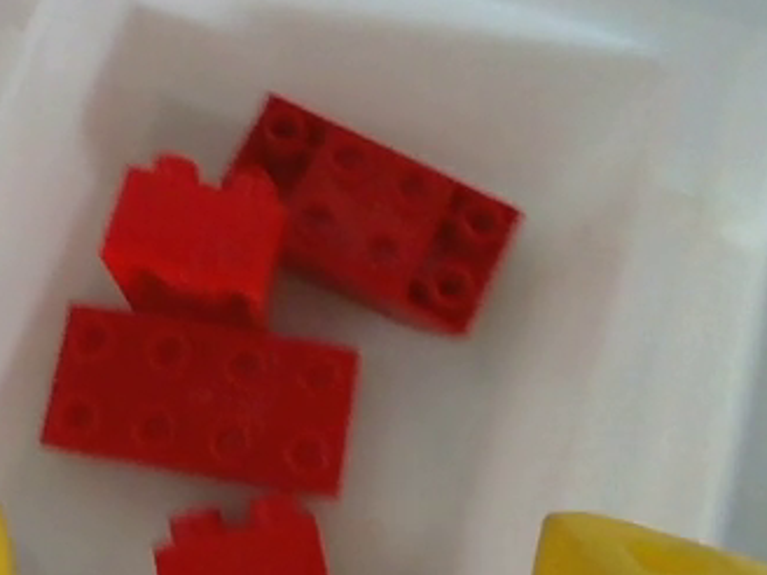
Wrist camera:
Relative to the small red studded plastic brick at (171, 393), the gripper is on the right.
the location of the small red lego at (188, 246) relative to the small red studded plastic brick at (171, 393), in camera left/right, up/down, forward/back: 0.5 cm right, 3.0 cm up and 1.8 cm back
